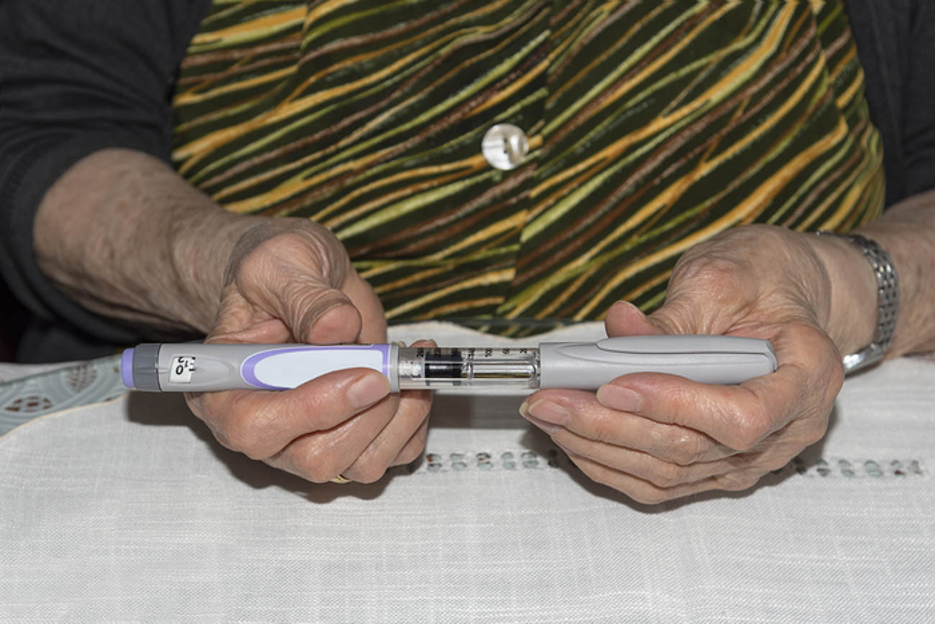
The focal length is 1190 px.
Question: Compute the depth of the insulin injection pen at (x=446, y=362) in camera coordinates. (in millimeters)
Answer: 351 millimeters.

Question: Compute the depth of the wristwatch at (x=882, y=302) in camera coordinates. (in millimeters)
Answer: 419 millimeters.

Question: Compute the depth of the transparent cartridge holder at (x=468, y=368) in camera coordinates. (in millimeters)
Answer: 351 millimeters.

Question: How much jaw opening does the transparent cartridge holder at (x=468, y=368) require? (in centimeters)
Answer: 1.1 centimeters.

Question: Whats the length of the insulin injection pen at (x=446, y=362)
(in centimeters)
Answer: 18.8 centimeters.

